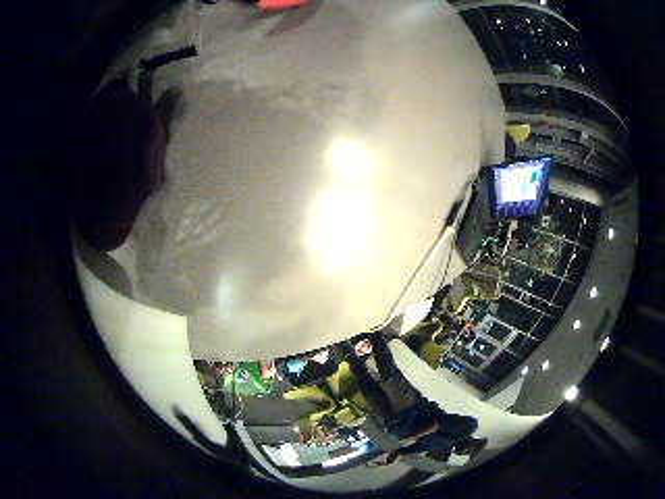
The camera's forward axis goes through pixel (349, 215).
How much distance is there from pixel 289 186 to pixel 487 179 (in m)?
0.550

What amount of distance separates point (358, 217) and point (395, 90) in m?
0.158

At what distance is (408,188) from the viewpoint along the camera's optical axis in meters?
0.204

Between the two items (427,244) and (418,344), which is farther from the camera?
(418,344)

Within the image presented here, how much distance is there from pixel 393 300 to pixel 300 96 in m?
0.332

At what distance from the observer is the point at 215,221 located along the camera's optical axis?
9.6 centimetres

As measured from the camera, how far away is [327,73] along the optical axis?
0.111 metres

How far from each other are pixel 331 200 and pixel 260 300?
0.126m

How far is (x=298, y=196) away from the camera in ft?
0.423

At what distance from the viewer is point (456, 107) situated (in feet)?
0.778

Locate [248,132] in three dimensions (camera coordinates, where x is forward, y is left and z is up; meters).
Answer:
(0.095, 0.078, 0.057)

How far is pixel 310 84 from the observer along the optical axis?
10.8cm

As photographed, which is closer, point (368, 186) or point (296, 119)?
point (296, 119)

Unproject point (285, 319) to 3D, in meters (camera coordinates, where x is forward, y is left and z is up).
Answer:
(0.149, 0.078, -0.128)

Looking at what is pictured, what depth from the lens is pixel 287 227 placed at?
0.428ft

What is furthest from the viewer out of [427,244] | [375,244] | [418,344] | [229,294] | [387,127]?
[418,344]

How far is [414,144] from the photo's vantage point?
0.628 ft

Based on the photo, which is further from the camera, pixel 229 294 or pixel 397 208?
pixel 397 208

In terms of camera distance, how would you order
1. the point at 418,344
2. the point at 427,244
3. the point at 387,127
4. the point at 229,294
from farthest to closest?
1. the point at 418,344
2. the point at 427,244
3. the point at 387,127
4. the point at 229,294

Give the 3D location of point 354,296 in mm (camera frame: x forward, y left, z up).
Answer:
(200, -2, -121)

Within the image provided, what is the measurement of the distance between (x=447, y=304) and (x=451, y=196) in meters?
3.354

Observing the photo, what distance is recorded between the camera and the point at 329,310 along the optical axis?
18.3 cm

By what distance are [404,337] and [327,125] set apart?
3101 mm
